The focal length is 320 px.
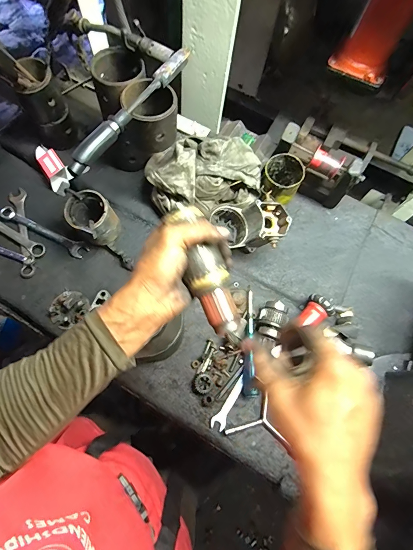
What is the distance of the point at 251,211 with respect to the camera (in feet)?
1.882

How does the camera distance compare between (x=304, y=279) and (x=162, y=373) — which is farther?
(x=304, y=279)

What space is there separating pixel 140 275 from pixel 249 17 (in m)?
0.974

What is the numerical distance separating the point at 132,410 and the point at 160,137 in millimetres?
771

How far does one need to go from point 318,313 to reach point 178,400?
295 mm

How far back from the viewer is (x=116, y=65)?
1.759 feet

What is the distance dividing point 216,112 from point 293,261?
48.1 centimetres

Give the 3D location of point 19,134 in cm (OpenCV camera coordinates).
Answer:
(-41.9, -31.6, 67.5)

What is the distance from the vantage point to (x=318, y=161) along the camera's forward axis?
1.981ft

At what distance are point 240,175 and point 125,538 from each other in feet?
1.725

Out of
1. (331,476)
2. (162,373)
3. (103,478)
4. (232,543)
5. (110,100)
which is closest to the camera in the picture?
(331,476)

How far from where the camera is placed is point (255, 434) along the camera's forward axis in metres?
0.560

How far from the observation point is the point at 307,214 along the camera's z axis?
2.312 ft

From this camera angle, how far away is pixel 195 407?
570 mm

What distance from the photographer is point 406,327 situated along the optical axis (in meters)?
0.653

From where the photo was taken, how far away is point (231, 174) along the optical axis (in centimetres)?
56.9

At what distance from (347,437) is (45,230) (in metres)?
0.636

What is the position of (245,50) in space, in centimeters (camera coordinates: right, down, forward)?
(12.3, -72.7, 98.2)

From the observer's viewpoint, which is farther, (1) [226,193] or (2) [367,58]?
(2) [367,58]

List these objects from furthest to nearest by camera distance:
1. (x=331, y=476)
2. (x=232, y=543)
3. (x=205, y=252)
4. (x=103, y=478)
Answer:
(x=232, y=543)
(x=103, y=478)
(x=205, y=252)
(x=331, y=476)

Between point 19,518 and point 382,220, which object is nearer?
point 19,518

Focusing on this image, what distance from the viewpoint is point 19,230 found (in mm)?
653

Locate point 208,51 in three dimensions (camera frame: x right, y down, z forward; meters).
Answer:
(0.005, -0.529, 0.714)
